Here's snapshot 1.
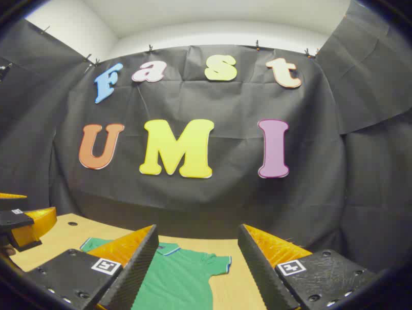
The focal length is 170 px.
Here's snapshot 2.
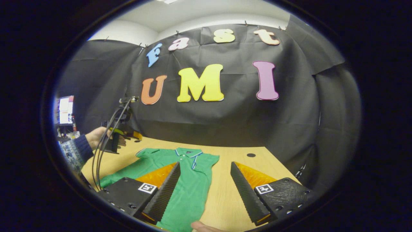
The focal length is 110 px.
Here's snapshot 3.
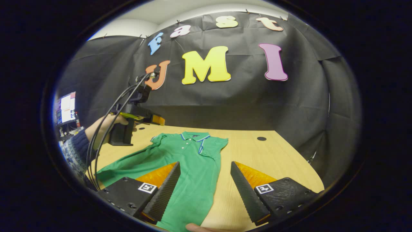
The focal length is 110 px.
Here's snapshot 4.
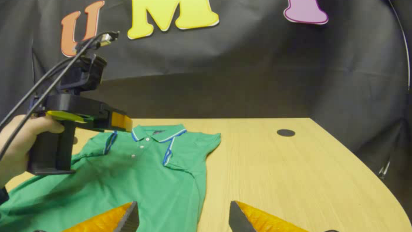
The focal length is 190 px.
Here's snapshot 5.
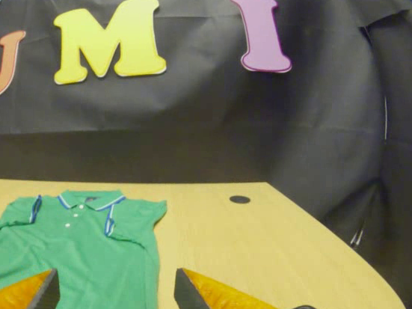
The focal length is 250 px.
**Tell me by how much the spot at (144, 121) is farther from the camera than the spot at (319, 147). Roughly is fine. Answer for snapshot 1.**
Something like 5 inches.

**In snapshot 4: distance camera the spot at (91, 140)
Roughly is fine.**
The camera is 19 inches from the spot at (91, 140).

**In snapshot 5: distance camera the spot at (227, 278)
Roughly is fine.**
About 12 inches.

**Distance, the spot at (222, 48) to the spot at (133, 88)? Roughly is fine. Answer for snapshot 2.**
I get 39 inches.

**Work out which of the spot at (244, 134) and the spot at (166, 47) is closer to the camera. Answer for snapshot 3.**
The spot at (244, 134), it seems.

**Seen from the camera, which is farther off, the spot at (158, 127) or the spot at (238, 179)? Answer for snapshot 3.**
The spot at (158, 127) sits farther back.

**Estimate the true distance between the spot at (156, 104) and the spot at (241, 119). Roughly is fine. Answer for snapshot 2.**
I'd say 26 inches.

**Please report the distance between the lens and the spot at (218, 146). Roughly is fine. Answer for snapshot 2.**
I'd estimate 27 inches.

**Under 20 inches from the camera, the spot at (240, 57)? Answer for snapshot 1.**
No.

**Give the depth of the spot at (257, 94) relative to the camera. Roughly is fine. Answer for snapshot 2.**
Close to 22 inches.

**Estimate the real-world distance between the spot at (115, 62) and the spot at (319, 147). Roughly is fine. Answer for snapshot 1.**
It comes to 61 inches.

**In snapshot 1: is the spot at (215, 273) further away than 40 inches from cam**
No.

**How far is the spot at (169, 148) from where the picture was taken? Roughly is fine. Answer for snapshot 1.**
Maybe 30 inches.

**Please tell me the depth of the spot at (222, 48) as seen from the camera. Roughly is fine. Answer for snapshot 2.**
Depth: 25 inches.

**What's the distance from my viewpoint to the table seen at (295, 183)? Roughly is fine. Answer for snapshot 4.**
The camera is 11 inches from the table seen at (295, 183).

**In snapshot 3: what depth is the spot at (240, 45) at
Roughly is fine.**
Around 19 inches.

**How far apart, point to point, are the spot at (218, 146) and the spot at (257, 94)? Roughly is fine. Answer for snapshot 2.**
The distance is about 18 inches.

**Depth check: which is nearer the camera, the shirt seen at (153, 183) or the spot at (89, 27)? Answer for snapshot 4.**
Going with the shirt seen at (153, 183).

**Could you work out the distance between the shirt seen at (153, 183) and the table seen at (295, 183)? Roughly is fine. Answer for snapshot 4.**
Around 10 inches.

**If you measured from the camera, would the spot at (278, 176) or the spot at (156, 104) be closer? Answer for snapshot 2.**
It looks like the spot at (278, 176) is nearer.

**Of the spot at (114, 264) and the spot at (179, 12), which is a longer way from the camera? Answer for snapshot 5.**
The spot at (179, 12) is the more distant one.

